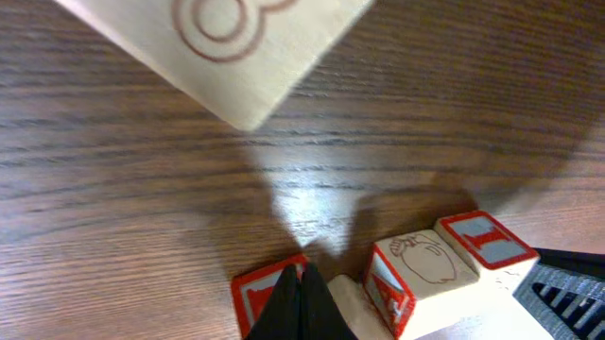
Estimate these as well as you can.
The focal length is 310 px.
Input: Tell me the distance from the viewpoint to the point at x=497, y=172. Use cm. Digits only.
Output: 13.3
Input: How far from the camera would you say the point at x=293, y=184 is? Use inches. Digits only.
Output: 3.8
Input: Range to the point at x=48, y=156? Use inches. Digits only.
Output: 2.6
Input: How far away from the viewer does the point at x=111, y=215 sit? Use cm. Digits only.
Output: 8.0
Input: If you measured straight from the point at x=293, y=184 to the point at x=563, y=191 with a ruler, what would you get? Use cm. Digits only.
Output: 16.3
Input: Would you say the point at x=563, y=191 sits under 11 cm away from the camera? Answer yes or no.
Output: No.
